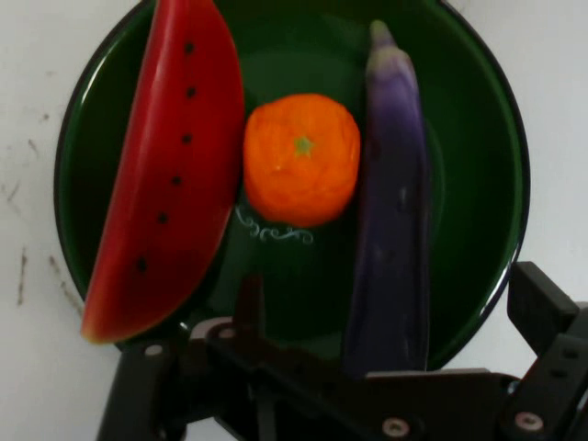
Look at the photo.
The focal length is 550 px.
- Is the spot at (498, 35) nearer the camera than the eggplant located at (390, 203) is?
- No.
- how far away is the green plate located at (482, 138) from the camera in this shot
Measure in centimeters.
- 26.5 centimeters.
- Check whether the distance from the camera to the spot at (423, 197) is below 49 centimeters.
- Yes.
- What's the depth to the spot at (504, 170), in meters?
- 0.258 meters.
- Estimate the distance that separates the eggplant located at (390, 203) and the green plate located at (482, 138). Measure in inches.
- 2.5 inches.
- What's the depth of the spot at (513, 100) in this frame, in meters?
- 0.255 meters.
